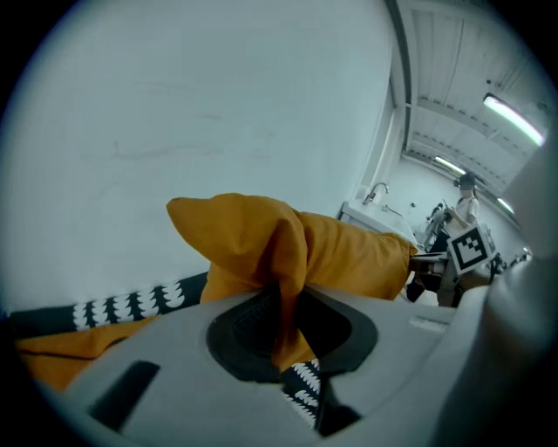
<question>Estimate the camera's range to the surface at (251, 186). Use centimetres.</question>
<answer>About 30.7cm</answer>
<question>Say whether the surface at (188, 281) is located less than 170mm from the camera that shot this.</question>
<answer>No</answer>
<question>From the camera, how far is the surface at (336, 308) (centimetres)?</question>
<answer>About 6.4cm</answer>
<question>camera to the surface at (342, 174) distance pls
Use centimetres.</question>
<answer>About 61.8cm</answer>
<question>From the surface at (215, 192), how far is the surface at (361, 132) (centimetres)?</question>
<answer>About 76.6cm</answer>
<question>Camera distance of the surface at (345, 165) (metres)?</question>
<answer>About 0.605m</answer>
